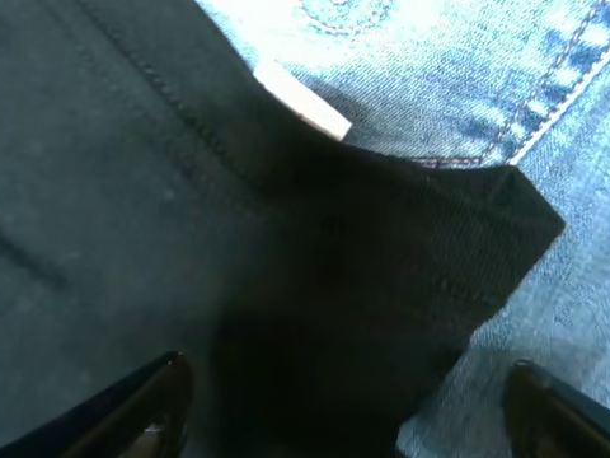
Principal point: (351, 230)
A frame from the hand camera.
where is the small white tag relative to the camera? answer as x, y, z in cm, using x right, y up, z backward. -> -1.0, 2.9, -9.8
